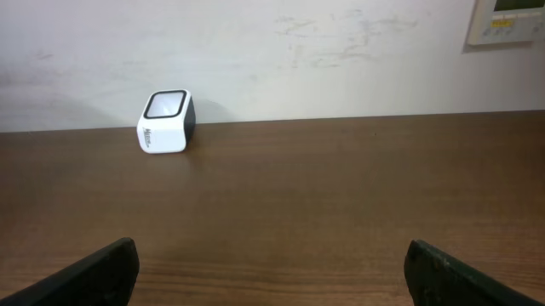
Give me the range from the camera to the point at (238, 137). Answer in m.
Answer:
0.567
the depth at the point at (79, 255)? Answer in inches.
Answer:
12.7
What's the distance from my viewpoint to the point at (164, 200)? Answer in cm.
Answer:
40.4
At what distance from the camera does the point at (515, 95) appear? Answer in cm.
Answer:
56.2
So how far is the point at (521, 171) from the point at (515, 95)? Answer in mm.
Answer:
260
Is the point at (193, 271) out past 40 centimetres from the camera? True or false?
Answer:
false
